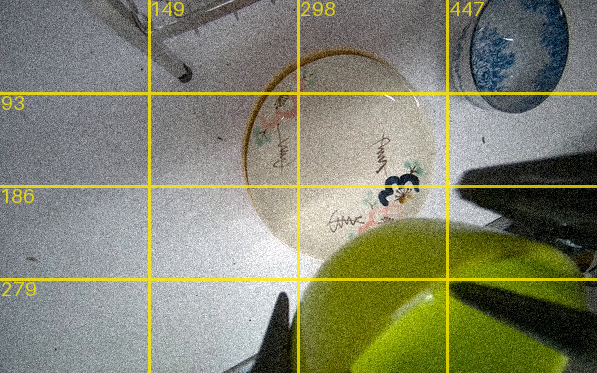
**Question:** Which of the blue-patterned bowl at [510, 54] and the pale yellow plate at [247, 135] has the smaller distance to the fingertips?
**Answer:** the pale yellow plate

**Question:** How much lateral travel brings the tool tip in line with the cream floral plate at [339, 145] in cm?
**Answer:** right: 4.9 centimetres

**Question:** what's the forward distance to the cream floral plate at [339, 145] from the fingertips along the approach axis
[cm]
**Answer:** approximately 15.9 centimetres

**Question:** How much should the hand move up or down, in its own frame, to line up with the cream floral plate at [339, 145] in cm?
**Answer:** up: 1.8 centimetres

